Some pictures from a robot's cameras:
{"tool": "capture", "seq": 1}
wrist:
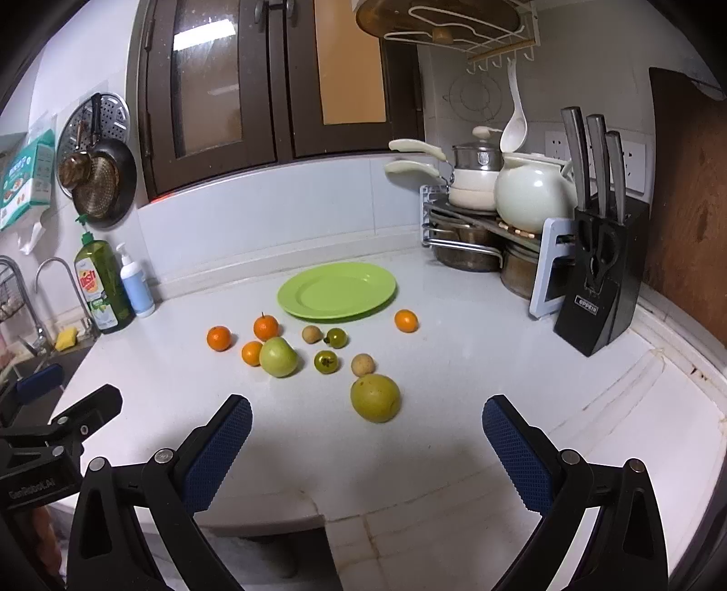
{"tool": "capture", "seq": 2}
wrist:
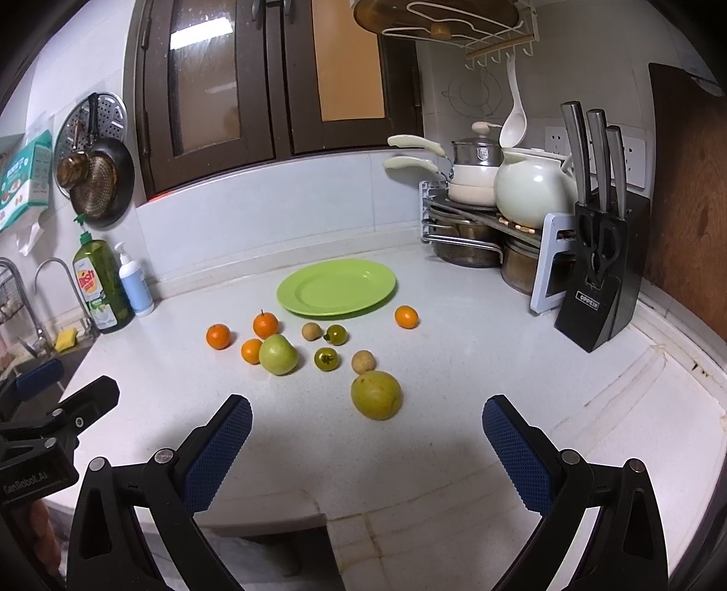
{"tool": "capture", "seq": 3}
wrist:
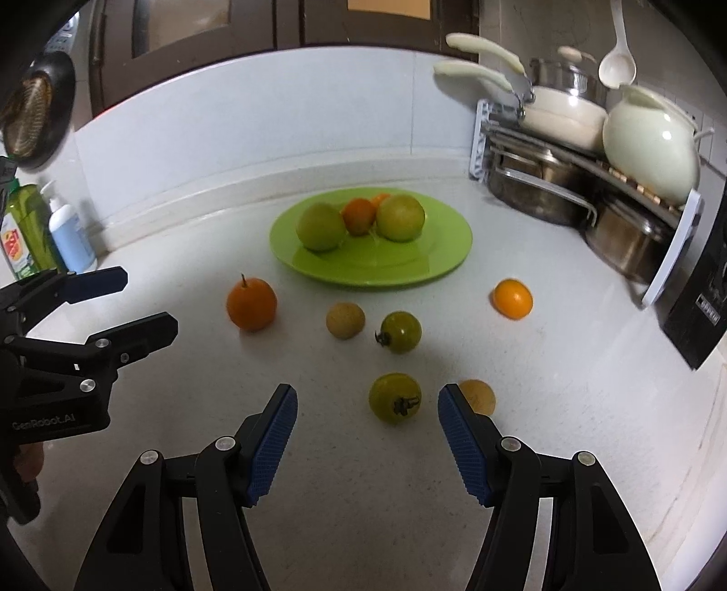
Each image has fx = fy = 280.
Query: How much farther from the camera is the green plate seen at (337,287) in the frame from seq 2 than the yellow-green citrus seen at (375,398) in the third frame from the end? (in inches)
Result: 10.8
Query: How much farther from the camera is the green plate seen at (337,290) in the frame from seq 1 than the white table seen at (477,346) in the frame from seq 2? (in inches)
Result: 6.8
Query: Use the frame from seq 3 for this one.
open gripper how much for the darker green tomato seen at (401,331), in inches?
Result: 1.1
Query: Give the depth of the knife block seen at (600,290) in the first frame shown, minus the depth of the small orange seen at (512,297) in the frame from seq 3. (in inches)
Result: 3.1
